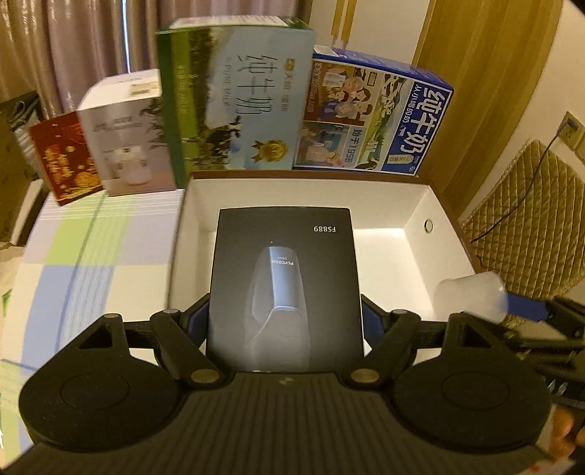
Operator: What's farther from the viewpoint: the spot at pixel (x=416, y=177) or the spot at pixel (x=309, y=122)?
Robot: the spot at pixel (x=309, y=122)
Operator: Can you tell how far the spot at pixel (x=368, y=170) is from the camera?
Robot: 528 mm
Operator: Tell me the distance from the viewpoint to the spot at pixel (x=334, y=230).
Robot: 148 mm
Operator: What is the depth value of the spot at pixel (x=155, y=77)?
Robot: 328 mm
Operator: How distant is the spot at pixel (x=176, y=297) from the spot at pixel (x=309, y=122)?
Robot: 350 mm
